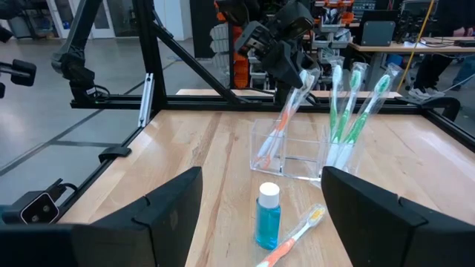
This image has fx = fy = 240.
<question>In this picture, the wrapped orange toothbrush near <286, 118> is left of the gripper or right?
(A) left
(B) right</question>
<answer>B</answer>
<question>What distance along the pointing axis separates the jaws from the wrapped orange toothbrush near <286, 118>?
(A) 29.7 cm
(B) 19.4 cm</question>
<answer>A</answer>
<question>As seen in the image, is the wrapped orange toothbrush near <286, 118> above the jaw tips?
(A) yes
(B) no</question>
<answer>A</answer>
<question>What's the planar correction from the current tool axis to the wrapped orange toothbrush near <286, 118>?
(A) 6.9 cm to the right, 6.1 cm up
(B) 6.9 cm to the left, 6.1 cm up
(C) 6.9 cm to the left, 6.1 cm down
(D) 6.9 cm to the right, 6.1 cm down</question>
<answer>D</answer>
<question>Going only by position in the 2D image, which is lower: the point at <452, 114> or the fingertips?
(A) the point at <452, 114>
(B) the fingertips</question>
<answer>B</answer>
